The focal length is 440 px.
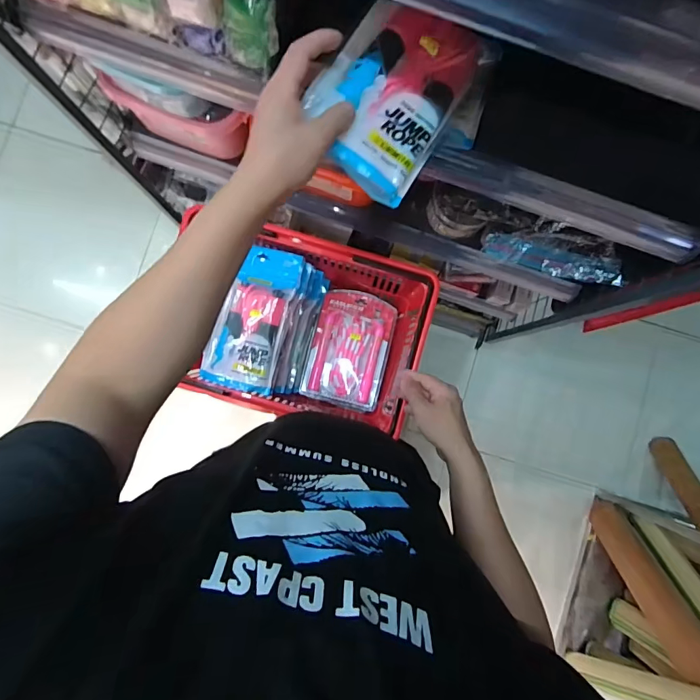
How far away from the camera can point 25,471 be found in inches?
10.67

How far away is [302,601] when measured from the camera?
0.249m

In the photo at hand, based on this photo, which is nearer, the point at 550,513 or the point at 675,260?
the point at 675,260

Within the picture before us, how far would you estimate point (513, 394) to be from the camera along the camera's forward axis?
58.28 inches

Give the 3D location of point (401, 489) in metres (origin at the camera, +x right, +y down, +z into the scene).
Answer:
(0.047, 0.127, 0.400)

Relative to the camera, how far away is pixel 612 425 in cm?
147.7

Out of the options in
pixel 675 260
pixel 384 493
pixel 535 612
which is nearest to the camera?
pixel 384 493

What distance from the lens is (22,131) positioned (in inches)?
60.48

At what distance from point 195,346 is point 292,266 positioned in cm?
40.0

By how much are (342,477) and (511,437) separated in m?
1.253

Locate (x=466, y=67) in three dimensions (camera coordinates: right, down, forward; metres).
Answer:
(0.122, -0.296, 0.460)

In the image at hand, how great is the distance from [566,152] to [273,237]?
0.555 metres

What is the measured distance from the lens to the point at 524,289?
104.8 cm

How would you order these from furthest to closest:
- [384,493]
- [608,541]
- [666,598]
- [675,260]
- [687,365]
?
[687,365], [608,541], [666,598], [675,260], [384,493]

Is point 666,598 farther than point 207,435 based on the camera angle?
Yes

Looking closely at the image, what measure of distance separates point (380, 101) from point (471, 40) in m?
0.110

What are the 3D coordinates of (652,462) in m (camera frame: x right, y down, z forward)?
(1.029, 0.385, 1.495)

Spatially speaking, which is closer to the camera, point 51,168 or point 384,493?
point 384,493

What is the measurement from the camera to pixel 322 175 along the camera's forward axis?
0.752 metres

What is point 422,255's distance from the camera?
0.993m

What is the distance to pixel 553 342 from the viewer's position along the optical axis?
1.414m

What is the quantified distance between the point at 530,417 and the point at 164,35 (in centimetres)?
140.4

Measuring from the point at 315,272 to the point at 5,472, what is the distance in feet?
2.107
